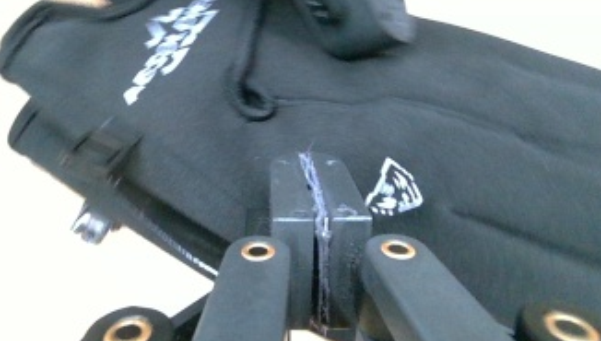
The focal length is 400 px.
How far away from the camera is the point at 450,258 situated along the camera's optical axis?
0.137 metres

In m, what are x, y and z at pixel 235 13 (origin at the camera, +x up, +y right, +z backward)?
(0.067, -0.028, -0.167)

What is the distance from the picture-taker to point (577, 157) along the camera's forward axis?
0.511 feet

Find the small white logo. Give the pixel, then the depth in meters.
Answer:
(395, 187), 0.145 meters

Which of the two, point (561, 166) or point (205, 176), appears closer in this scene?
point (205, 176)

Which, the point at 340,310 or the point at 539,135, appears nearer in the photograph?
the point at 340,310

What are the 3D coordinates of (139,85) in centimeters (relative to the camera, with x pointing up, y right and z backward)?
(3.2, -6.1, -14.6)

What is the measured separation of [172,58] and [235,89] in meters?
0.029

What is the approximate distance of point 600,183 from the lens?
150 mm

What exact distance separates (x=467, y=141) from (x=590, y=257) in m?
0.054

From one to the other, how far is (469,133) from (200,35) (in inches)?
4.48

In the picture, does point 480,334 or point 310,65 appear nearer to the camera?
point 480,334

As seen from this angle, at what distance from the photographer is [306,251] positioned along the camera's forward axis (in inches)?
3.04

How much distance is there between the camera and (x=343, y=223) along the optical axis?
76mm

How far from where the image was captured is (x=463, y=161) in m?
0.152

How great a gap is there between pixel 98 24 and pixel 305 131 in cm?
9.7

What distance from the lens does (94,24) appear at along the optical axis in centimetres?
15.7

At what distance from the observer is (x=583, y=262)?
0.138 meters

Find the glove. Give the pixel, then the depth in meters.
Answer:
[507,157], 0.154 meters
